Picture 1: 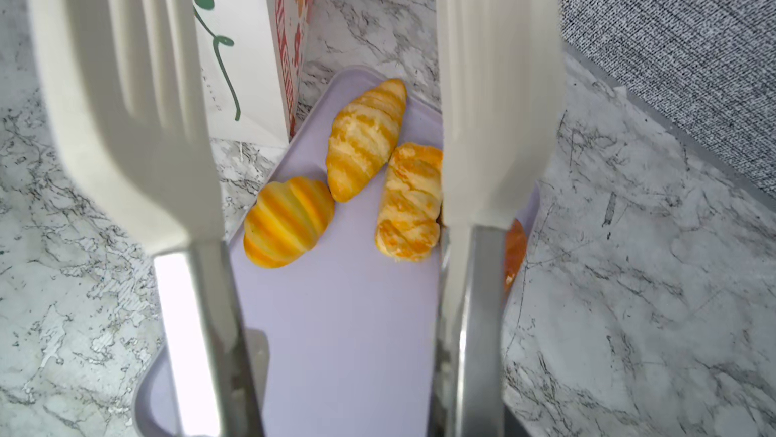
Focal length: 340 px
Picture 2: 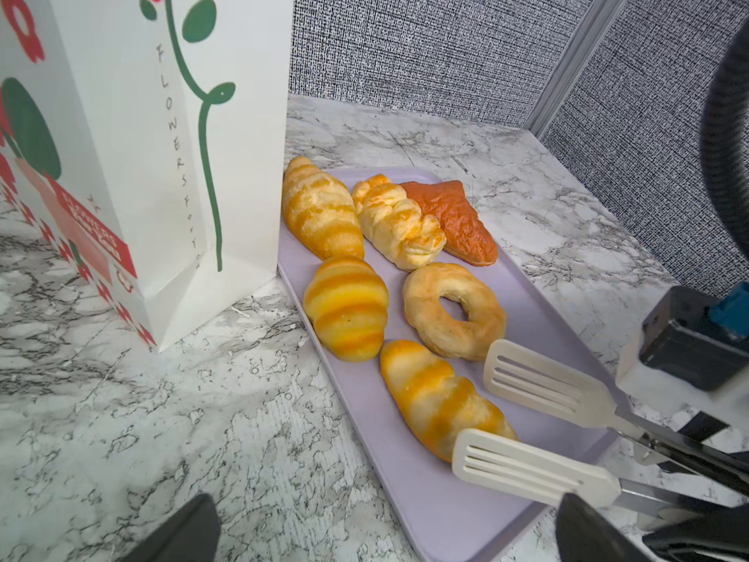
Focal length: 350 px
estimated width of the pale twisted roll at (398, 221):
6.0 cm
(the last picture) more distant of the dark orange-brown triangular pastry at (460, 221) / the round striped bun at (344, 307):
The dark orange-brown triangular pastry
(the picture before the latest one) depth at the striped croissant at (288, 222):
29.1 cm
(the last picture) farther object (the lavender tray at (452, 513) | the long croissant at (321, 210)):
The long croissant
